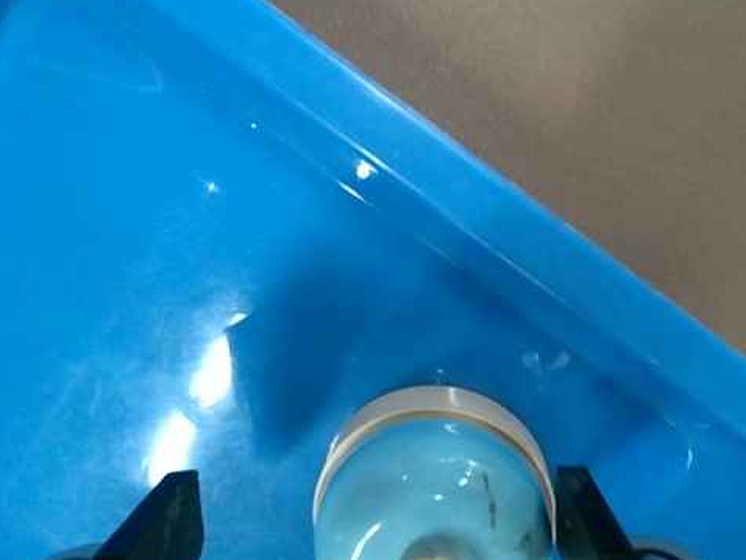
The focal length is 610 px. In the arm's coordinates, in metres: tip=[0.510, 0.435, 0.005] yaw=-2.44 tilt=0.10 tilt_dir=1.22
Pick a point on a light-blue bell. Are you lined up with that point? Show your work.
Light-blue bell: pixel (436, 517)
Going straight down, the gripper lands at: (377, 479)
Offset right in the image ≈ 0.018 m
Offset up in the image ≈ 0.006 m (measured parallel to the ground, though from here the point appears below the landing spot)
Image right, in the arm's axes = (cos(yaw), sin(yaw)) = (cos(-2.44), sin(-2.44)) = (-0.764, -0.645)
Image up, in the arm's axes = (-sin(yaw), cos(yaw)) = (0.645, -0.764)
Move = offset right * image right + offset up * image up = 0.018 * (-0.764, -0.645) + 0.006 * (0.645, -0.764) = (-0.010, -0.016) m
New position = tip + move = (0.510, 0.435) + (-0.010, -0.016) = (0.500, 0.419) m
Distance to move = sqrt((-0.010)^2 + (-0.016)^2) = 0.019 m
Lined up (within 0.02 m)? 0.019 < 0.02, so yes
